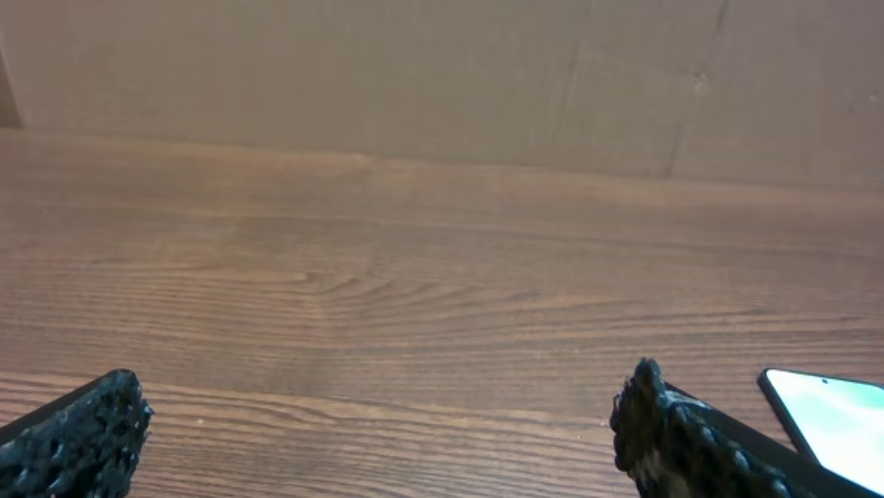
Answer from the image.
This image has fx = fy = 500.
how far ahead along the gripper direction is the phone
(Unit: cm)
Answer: 15.3 centimetres
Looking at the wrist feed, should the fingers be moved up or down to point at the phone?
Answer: Down
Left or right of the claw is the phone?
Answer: Right
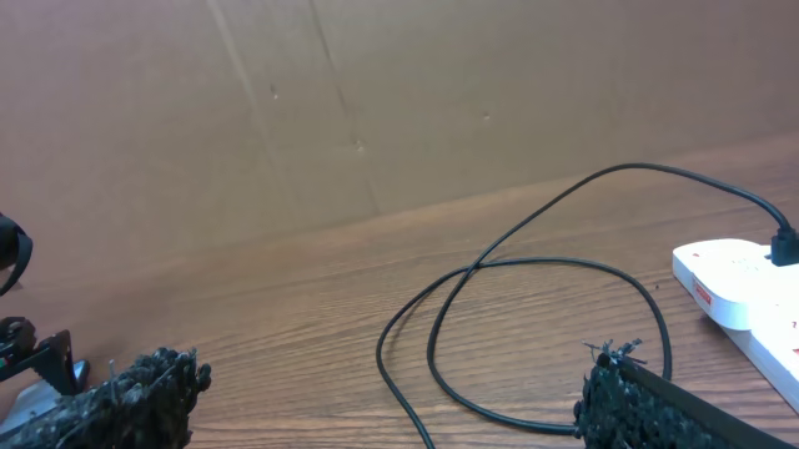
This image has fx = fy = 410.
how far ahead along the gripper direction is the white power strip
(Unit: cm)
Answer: 14.9 centimetres
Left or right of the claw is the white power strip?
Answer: Right
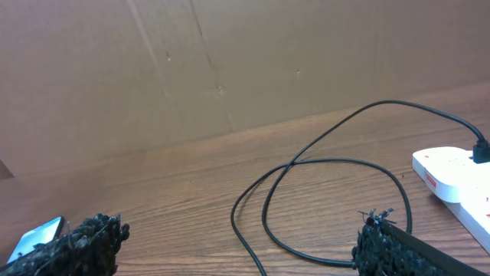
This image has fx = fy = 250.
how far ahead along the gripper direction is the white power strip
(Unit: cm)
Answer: 15.0 centimetres
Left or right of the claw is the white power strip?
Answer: Right
